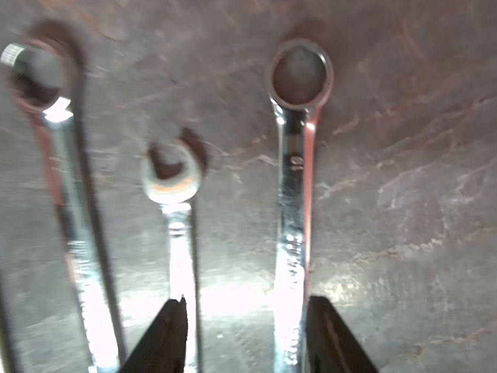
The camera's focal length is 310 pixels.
### The gripper needs to line up with the open-ended spanner at <171, 191>; what side-to-side move does that take?
Left 35 mm

